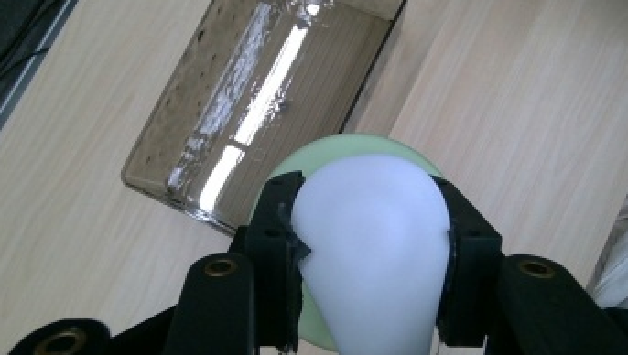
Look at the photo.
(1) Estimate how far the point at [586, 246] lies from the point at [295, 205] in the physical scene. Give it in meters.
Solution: Close to 0.373 meters.
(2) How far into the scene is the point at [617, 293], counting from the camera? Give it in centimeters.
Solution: 35.6 centimeters or so.
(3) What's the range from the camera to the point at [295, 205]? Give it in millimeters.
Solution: The point at [295, 205] sits about 91 millimeters away.
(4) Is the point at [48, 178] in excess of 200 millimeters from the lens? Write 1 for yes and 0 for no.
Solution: 1
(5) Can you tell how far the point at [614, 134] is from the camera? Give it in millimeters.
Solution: Somewhere near 369 millimeters.
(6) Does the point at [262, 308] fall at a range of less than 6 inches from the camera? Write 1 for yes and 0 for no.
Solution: 1
